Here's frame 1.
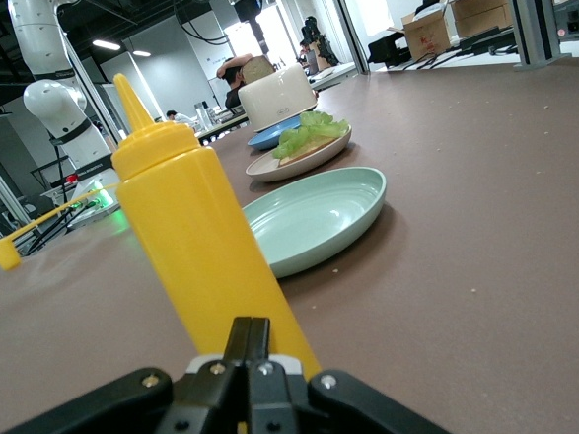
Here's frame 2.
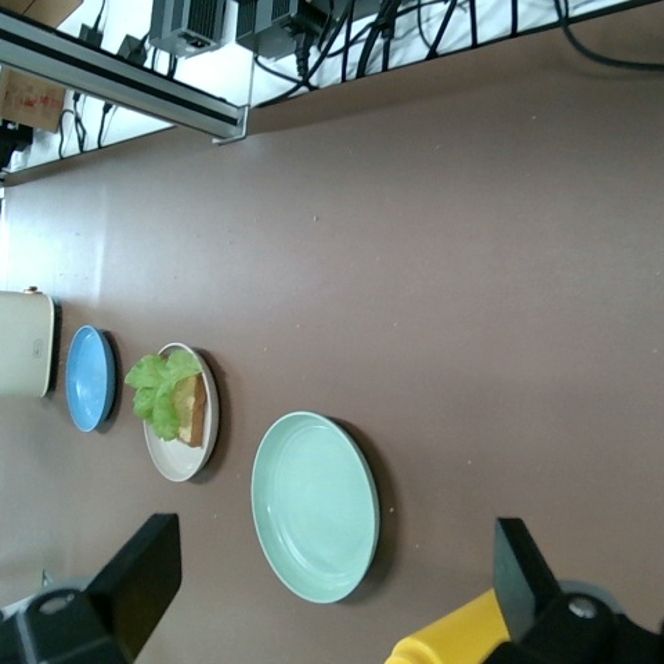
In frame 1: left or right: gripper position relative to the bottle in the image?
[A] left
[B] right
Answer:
B
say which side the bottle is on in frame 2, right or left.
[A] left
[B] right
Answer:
B
